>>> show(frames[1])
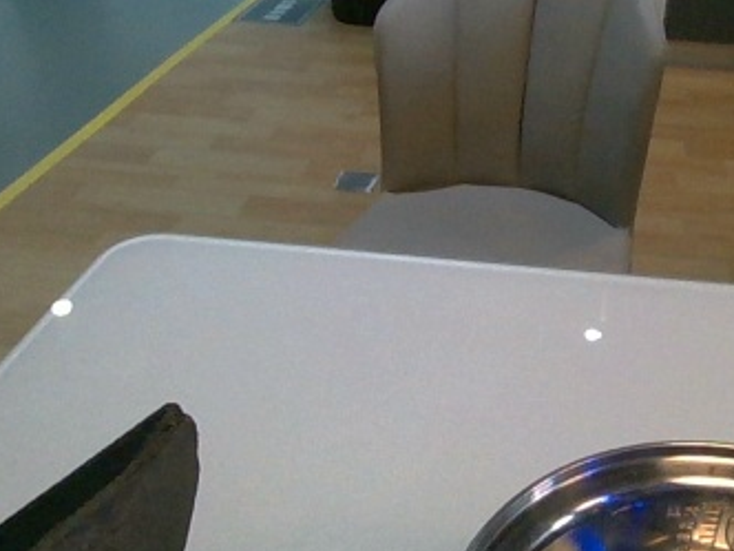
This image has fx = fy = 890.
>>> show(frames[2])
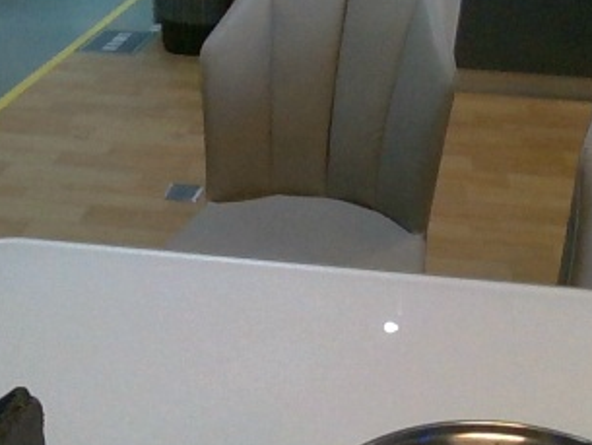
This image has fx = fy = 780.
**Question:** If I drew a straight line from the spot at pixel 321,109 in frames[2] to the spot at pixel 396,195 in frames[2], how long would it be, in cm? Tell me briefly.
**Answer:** approx 22.2 cm

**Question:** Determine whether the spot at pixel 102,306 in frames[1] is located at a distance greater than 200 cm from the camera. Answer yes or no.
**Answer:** no

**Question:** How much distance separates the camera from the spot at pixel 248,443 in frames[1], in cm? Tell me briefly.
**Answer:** Roughly 62.8 cm from the viewpoint.

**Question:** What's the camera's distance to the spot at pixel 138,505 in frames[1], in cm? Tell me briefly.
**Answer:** It's roughly 8.7 cm from the lens.

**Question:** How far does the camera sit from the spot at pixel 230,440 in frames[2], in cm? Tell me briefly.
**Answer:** The spot at pixel 230,440 in frames[2] sits about 58.9 cm away.

